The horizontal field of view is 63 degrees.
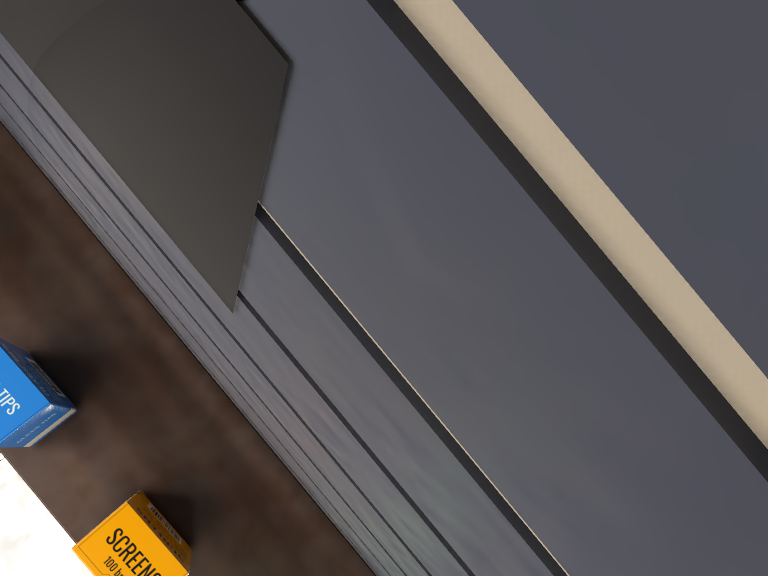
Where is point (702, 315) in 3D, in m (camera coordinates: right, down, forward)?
(0.035, 0.003, 0.069)

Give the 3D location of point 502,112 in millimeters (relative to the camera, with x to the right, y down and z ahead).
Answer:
(14, -20, 73)

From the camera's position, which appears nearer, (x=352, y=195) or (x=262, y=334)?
(x=352, y=195)

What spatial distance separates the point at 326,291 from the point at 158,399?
50.4 cm

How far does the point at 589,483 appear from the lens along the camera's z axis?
0.111 meters

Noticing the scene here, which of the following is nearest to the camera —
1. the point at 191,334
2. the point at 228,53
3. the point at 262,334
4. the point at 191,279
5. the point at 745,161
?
the point at 745,161

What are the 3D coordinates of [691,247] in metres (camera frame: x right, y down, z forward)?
(0.030, -0.004, 0.060)

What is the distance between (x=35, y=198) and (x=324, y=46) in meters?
0.637

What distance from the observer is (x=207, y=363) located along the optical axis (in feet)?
1.882

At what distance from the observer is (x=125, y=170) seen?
0.858 ft

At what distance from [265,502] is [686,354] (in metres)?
0.598

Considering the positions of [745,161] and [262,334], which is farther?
[262,334]

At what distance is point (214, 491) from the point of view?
60.5 centimetres

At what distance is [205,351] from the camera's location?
52.3 cm

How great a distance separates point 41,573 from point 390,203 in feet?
5.540

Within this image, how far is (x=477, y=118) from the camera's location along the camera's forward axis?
74 millimetres

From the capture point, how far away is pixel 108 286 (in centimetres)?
62.3

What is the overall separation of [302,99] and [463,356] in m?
0.054

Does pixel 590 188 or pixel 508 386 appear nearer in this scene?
pixel 590 188

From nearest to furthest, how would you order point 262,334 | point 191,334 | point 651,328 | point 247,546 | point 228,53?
point 651,328, point 228,53, point 262,334, point 191,334, point 247,546

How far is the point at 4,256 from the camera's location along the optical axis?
60.3 centimetres

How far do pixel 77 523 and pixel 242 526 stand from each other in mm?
147

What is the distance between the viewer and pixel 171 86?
0.146m
